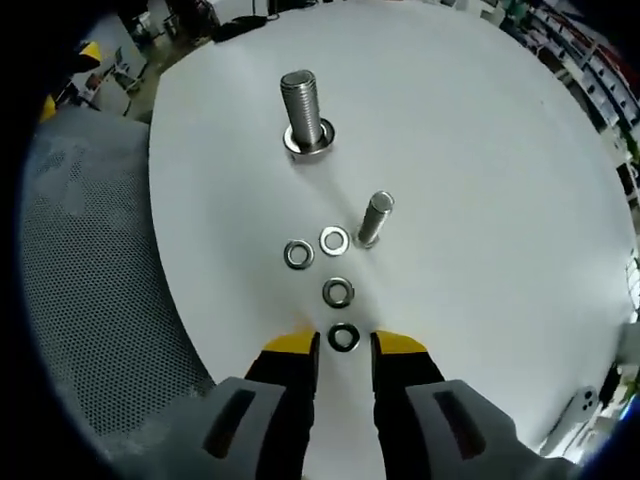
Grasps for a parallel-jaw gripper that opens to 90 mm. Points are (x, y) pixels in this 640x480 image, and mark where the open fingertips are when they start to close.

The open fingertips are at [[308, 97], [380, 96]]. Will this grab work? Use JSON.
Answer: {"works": false, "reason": "finger_hits_object"}

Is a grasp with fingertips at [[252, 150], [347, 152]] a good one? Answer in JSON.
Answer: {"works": false, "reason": "misses"}

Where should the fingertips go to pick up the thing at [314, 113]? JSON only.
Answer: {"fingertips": [[271, 123], [337, 110]]}

